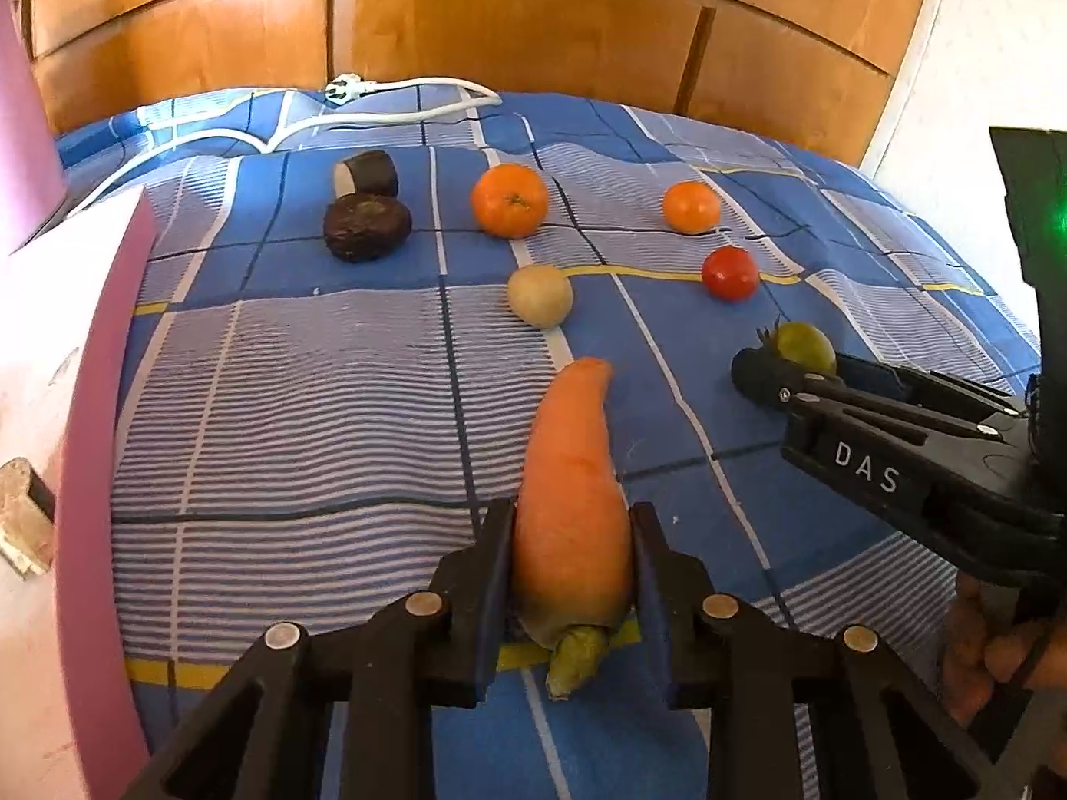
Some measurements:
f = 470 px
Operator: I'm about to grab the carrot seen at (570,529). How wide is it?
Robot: 1.1 inches
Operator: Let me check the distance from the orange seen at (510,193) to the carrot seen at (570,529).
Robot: 6.6 inches
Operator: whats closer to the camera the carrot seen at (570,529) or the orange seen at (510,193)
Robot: The carrot
